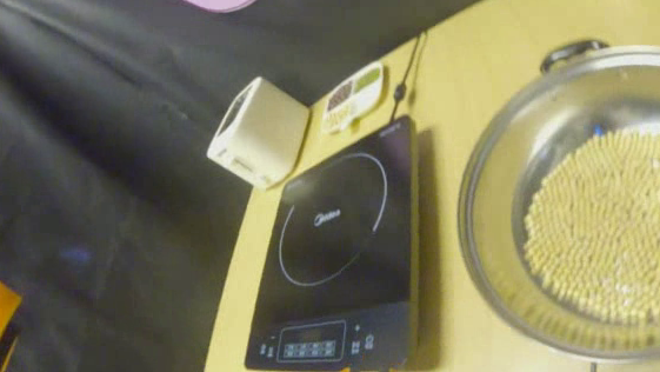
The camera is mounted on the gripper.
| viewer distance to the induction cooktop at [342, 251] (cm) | 42 |
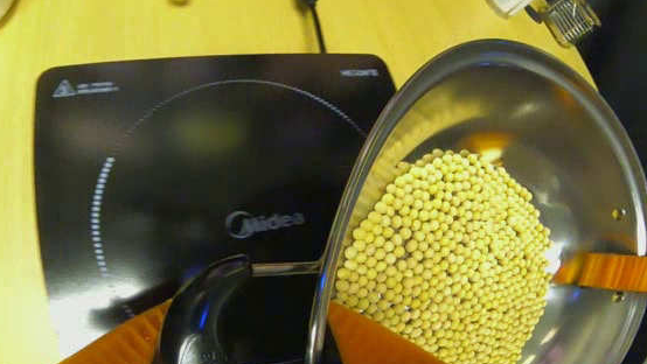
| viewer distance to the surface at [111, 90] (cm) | 20 |
